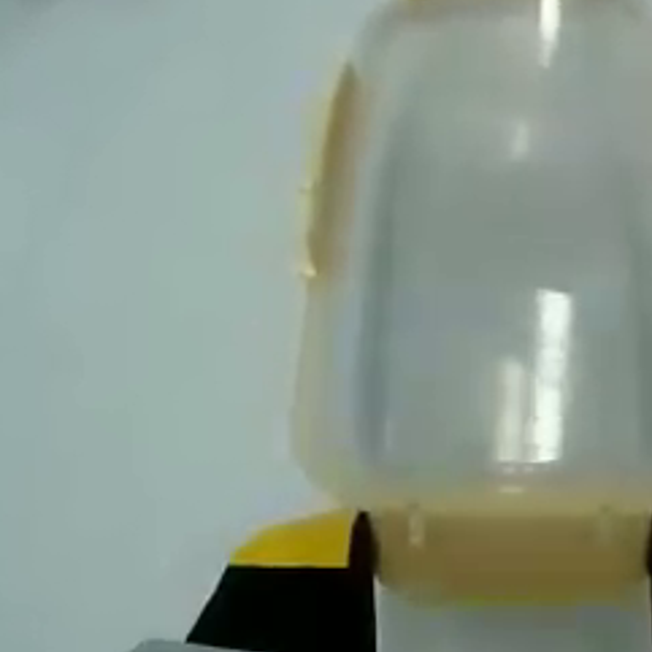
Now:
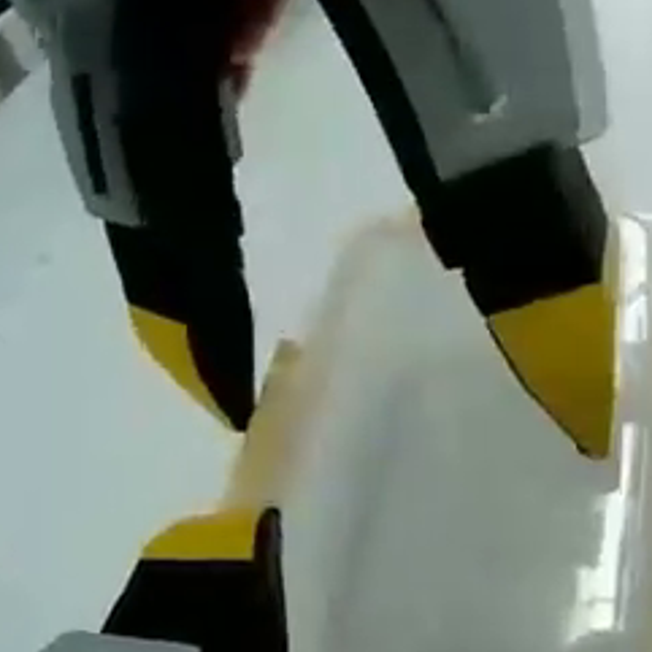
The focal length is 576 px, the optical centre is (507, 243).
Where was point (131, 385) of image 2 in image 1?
[104, 218]
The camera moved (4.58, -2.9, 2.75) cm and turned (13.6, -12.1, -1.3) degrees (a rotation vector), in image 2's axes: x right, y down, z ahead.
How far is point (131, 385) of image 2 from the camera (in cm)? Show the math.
Match in image 1: (104, 218)
Lens distortion: too large to triangulate
Depth by eye ≈ 24.6 cm
